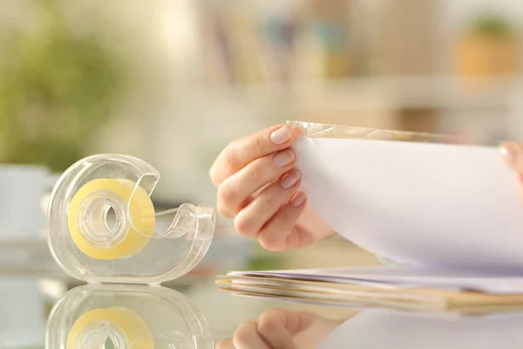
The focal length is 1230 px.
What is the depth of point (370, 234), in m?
0.720
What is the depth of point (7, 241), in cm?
95.5
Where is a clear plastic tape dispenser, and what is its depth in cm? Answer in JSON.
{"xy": [123, 224], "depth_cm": 68.9}
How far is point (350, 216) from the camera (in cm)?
70.4
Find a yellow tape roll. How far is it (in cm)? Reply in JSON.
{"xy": [128, 231], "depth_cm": 68.8}
